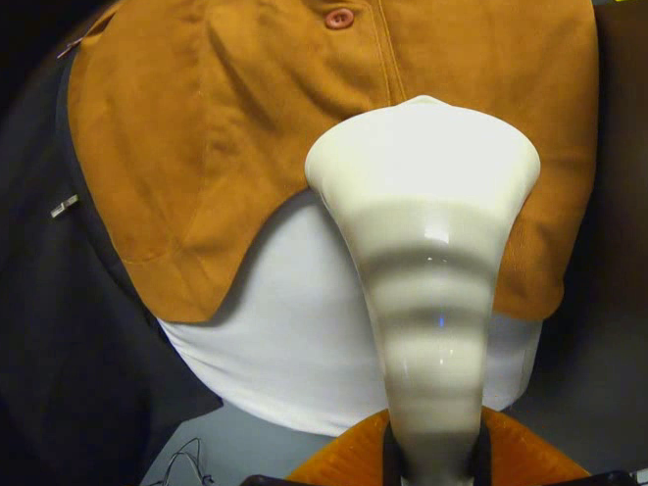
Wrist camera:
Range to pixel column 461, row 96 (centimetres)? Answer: 12.1
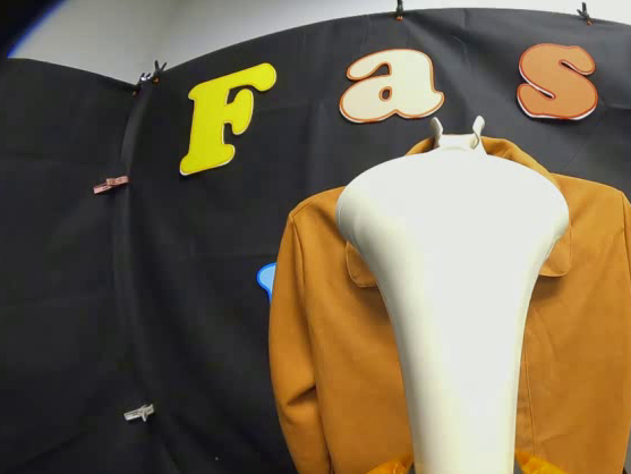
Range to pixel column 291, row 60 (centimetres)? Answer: 87.8
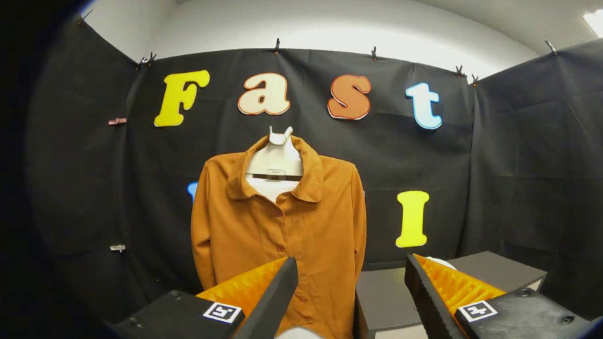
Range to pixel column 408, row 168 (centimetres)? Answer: 92.8
